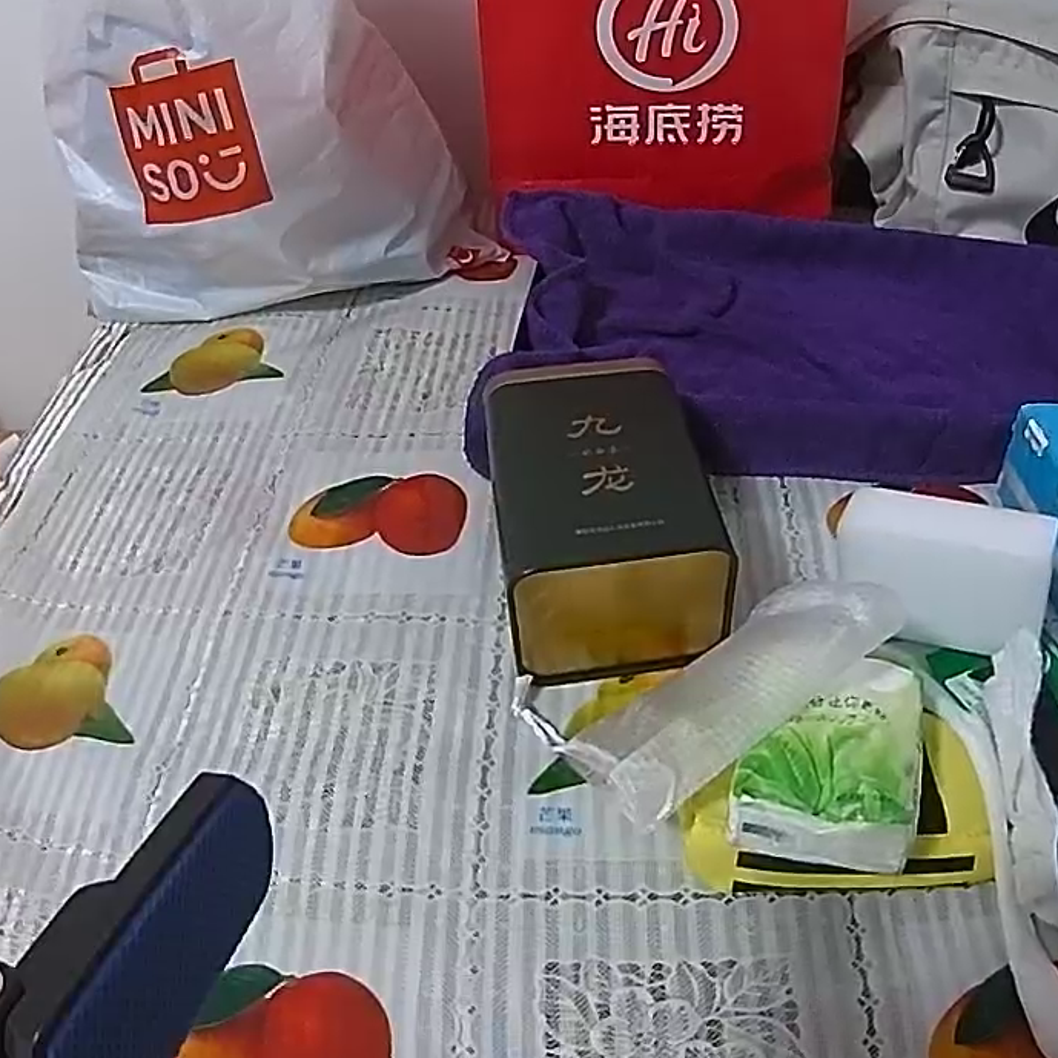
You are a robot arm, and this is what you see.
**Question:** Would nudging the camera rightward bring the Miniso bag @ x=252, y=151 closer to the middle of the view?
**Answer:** no

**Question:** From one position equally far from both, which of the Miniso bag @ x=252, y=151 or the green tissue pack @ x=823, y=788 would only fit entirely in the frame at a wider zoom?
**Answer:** the Miniso bag

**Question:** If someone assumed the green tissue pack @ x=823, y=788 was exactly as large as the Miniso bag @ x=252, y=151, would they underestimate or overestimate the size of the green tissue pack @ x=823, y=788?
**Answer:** overestimate

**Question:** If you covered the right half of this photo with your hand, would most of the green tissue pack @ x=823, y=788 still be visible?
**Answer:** no

